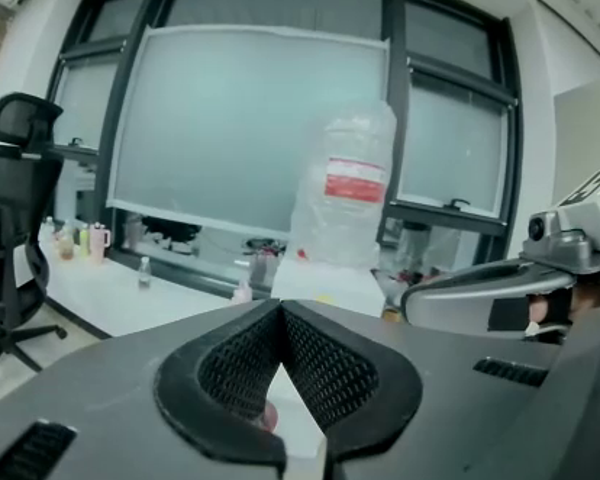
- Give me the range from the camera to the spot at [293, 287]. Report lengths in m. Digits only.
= 0.582
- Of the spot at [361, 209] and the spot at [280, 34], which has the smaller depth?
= spot at [361, 209]
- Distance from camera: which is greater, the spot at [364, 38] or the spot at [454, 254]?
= spot at [454, 254]
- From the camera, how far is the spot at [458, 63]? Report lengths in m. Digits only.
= 0.978
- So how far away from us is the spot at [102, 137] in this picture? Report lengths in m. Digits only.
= 0.935
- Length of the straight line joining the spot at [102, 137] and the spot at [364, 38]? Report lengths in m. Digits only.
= 1.731
